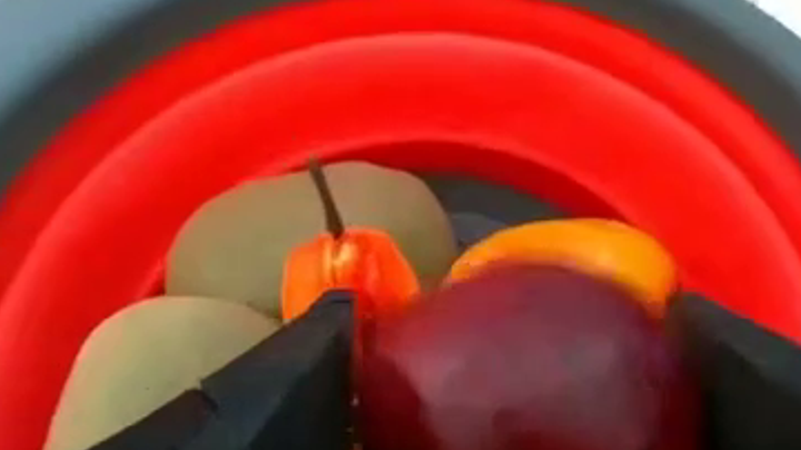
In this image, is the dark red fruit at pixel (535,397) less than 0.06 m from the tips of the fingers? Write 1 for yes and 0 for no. 1
